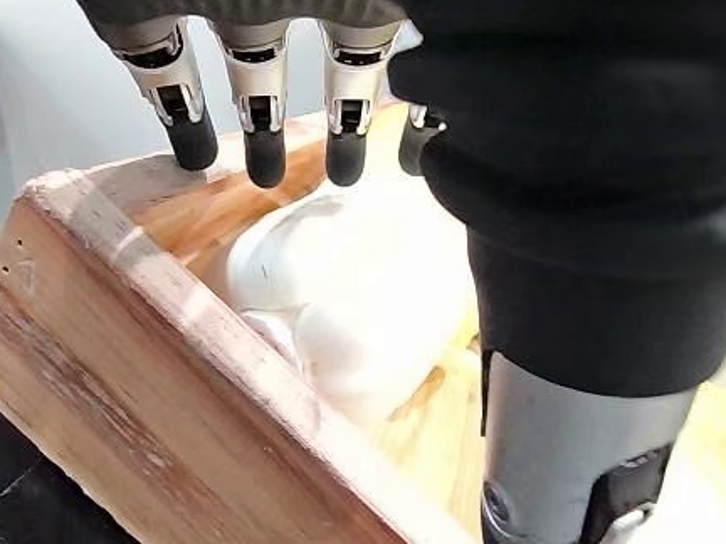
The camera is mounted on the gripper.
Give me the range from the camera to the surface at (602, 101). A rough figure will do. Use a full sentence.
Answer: The estimated depth of the surface at (602, 101) from the camera is 5 centimetres.
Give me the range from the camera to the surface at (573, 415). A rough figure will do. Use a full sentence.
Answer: The estimated depth of the surface at (573, 415) from the camera is 6 centimetres.
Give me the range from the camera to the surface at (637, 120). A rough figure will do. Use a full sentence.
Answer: The estimated depth of the surface at (637, 120) from the camera is 5 centimetres.
